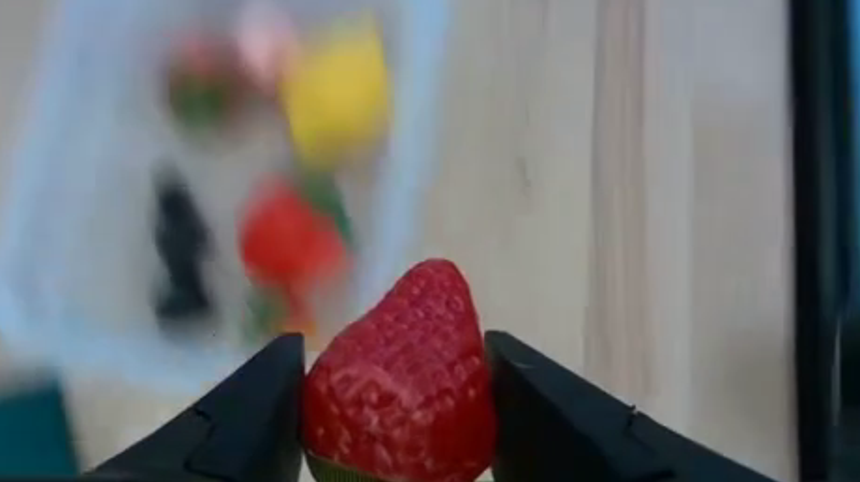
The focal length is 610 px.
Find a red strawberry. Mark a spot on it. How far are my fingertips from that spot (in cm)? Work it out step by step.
Where the fingertips would meet: pixel (396, 366), depth ≈ 11.0 cm
Red strawberry: pixel (399, 415), depth ≈ 8.9 cm
Ahead = object depth − fingertip depth = 8.9 − 11.0 = -2.1 cm
Right of the fingertips ≈ -0.1 cm
Down from the fingertips ≈ 0.4 cm
Total distance = √(ahead² + right² + down²) = √((-2.1)² + (-0.1)² + 0.4²) = 2.1 cm
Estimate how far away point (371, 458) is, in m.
0.09
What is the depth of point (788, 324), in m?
0.27
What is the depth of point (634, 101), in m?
0.28
